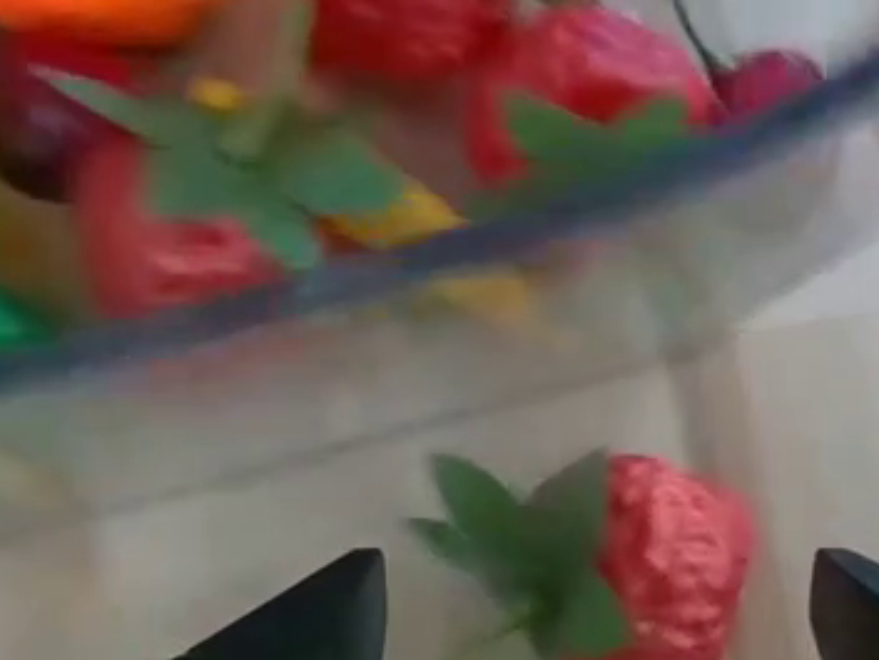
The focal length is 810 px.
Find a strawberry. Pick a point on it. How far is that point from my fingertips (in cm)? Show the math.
Where the fingertips would meet: at (621, 582), depth ≈ 10.9 cm
Strawberry: at (583, 58), depth ≈ 9.8 cm
Forward = object depth - fingertip depth = 9.8 - 10.9 = -1.1 cm
Right of the fingertips ≈ -0.6 cm
Down from the fingertips ≈ -6.5 cm
Distance = √(forward² + right² + down²) = √((-1.1)² + (-0.6)² + (-6.5)²) = 6.6 cm
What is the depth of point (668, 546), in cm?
9.6
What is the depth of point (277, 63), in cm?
10.4
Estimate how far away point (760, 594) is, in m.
0.121
